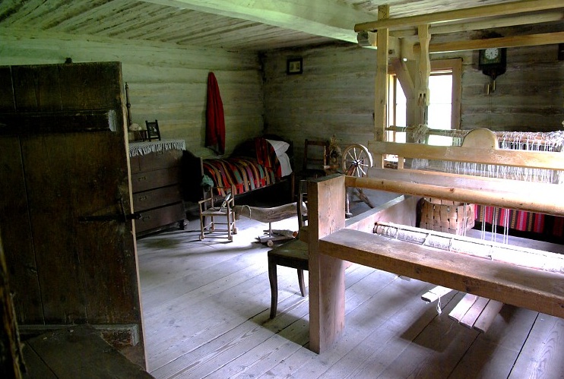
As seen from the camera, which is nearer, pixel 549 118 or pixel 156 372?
pixel 156 372

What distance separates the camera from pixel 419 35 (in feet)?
9.76

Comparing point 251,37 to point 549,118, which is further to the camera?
point 251,37

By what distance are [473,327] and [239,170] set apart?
3.44 meters

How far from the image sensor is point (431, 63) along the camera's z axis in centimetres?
464

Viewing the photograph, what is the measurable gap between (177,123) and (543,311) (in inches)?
188

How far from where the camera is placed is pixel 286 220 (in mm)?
5137

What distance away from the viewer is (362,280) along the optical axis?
11.2ft

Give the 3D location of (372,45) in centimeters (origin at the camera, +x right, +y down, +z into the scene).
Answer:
(68, -109, 330)

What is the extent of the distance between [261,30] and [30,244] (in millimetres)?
3433

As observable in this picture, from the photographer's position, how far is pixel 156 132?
5.04 meters

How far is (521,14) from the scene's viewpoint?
3.16 m

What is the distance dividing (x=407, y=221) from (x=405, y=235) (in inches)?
24.2

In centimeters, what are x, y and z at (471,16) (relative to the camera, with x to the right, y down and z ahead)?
(115, -105, 263)

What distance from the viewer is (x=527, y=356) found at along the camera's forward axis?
7.77 feet

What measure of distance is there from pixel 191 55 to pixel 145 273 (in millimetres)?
3132

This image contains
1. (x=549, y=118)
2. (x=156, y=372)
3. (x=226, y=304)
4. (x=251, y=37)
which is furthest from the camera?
(x=251, y=37)

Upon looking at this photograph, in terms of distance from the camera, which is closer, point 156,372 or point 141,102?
point 156,372

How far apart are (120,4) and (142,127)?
199 cm

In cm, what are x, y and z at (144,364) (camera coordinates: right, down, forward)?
(-67, 85, 213)

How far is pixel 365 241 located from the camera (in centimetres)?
229

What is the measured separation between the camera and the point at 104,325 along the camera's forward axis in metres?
2.05

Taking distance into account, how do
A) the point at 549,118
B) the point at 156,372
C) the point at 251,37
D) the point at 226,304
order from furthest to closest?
the point at 251,37, the point at 549,118, the point at 226,304, the point at 156,372
